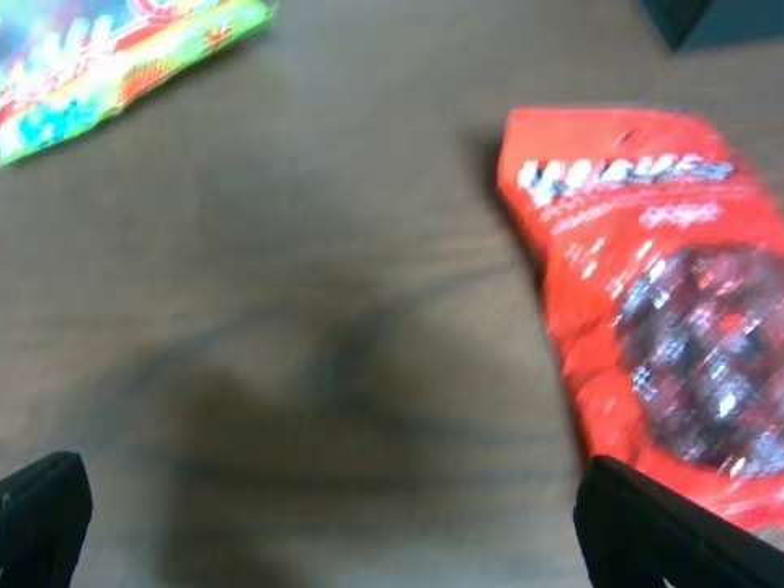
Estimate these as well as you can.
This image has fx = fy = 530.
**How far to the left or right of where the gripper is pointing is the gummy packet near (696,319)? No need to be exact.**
right 12cm

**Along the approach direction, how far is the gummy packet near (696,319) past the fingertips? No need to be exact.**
8cm

